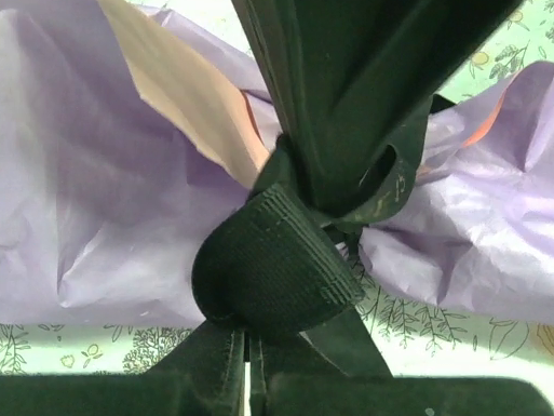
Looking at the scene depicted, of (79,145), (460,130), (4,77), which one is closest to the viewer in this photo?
(4,77)

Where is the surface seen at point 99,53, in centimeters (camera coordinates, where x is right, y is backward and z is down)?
(-7.1, -18.6, -6.2)

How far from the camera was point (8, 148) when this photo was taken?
0.571 ft

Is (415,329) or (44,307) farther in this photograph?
(415,329)

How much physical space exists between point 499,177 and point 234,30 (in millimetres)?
220

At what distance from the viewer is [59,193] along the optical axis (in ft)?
0.611

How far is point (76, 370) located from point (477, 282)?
192 mm

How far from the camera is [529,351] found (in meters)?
0.212

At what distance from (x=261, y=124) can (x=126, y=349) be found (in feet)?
0.430

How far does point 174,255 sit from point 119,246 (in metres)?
0.024

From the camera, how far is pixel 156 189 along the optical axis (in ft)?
0.691

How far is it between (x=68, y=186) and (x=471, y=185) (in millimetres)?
170

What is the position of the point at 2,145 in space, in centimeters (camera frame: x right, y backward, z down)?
(-10.5, -17.4, -2.4)

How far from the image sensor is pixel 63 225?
0.188 m

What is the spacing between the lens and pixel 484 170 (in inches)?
8.41

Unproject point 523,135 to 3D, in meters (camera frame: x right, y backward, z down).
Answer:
(0.110, -0.214, -0.032)

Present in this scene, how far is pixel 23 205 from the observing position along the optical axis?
179 millimetres

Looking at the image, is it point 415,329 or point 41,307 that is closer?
point 41,307

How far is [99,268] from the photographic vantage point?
194 mm

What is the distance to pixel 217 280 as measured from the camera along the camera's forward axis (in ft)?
0.319

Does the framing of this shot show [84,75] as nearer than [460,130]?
Yes

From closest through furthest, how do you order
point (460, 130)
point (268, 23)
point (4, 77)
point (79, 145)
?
point (268, 23) → point (4, 77) → point (79, 145) → point (460, 130)

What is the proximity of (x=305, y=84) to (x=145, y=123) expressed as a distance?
119mm
